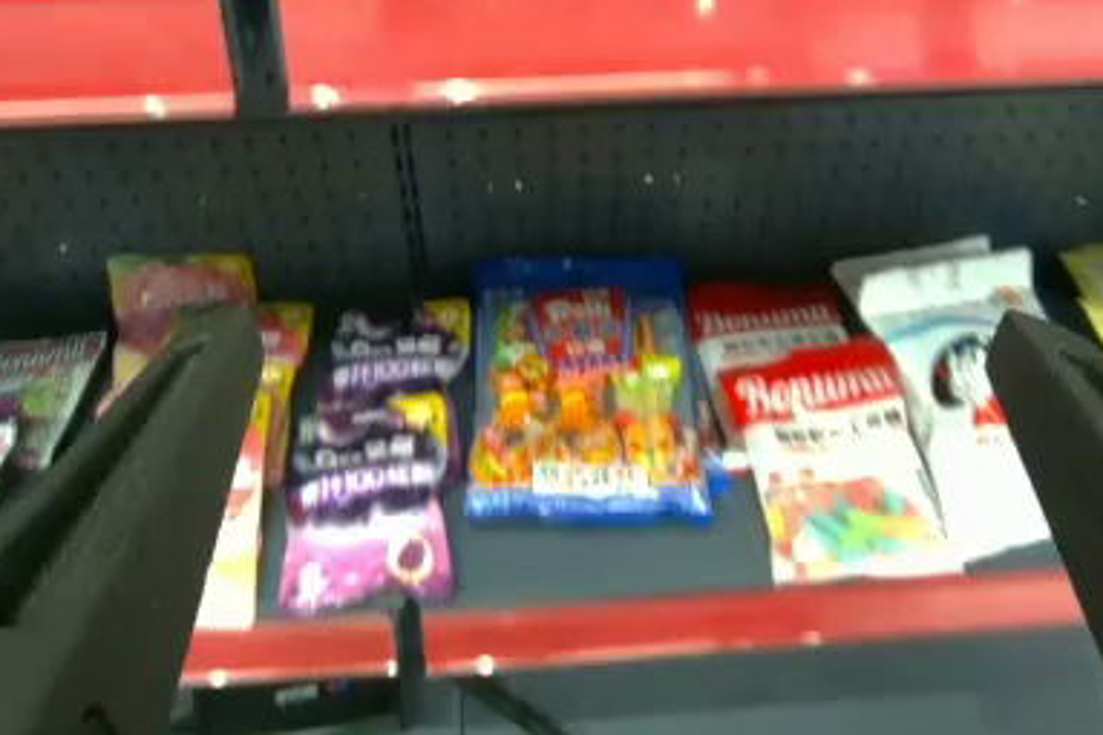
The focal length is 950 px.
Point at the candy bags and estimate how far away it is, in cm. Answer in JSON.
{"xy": [577, 396], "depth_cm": 64.1}
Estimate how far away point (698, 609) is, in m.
0.58
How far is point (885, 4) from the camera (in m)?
0.29
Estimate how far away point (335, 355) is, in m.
0.70
